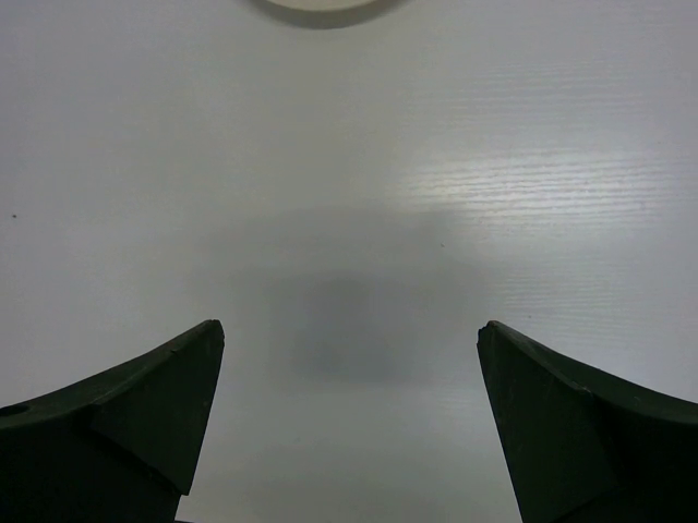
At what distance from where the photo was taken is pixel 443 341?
0.994 ft

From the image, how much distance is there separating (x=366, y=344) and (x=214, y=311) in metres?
0.122

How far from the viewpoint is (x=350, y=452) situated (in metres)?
0.326

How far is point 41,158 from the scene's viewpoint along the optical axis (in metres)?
0.348

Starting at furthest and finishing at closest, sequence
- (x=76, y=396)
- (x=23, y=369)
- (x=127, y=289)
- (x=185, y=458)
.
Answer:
(x=23, y=369)
(x=127, y=289)
(x=185, y=458)
(x=76, y=396)

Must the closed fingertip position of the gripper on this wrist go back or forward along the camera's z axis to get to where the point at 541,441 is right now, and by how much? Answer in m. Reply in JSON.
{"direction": "back", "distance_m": 0.048}

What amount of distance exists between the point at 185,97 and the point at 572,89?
0.270m

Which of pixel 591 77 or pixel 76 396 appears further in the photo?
pixel 591 77

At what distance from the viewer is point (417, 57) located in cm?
28.6

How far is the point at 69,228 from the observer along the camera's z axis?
1.150 feet

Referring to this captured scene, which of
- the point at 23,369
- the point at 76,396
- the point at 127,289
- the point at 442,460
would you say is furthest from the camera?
the point at 23,369

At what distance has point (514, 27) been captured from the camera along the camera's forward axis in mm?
272

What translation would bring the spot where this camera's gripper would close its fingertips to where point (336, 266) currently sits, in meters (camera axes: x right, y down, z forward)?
(-0.012, -0.022, 0.162)

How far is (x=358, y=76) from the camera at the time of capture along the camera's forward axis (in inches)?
11.58

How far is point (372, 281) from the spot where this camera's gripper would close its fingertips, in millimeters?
160

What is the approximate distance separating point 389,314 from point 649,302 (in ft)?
0.557

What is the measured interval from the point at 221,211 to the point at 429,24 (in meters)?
0.196

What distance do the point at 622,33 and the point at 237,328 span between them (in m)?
0.328

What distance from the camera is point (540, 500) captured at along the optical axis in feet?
0.334

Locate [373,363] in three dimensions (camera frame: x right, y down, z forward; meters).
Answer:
(0.012, 0.071, 0.314)

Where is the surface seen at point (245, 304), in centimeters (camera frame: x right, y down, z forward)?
(-8.5, 2.9, 32.8)

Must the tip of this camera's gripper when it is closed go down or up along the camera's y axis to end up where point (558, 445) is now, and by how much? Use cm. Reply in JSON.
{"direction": "down", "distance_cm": 1.7}

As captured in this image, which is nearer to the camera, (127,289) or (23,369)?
(127,289)

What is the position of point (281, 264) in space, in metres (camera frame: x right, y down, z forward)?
(-0.056, -0.002, 0.319)

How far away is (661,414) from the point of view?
0.067 m

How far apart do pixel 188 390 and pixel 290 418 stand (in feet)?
0.756

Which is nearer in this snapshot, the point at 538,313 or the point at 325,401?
the point at 538,313
